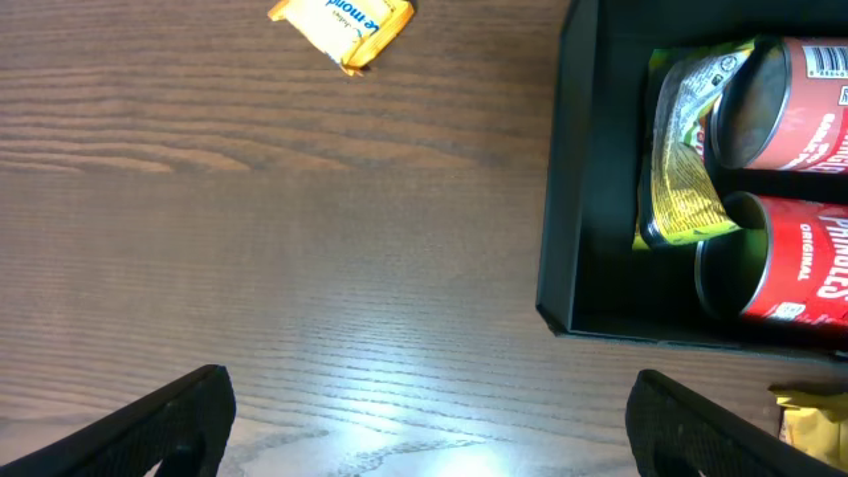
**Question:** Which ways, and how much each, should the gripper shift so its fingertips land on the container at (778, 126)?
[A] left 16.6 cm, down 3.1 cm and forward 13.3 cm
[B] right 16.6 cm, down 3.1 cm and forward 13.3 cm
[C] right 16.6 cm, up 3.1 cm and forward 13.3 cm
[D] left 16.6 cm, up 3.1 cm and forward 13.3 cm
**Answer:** [C]

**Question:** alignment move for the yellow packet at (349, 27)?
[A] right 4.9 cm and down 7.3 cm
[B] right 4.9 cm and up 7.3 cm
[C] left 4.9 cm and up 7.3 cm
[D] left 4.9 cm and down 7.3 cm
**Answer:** [C]

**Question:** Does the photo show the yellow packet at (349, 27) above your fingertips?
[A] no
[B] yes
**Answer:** [B]

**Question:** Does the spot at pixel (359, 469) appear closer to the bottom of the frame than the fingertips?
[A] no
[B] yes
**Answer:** [B]

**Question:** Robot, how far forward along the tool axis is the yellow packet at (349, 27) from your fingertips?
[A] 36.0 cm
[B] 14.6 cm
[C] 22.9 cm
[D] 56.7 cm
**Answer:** [C]

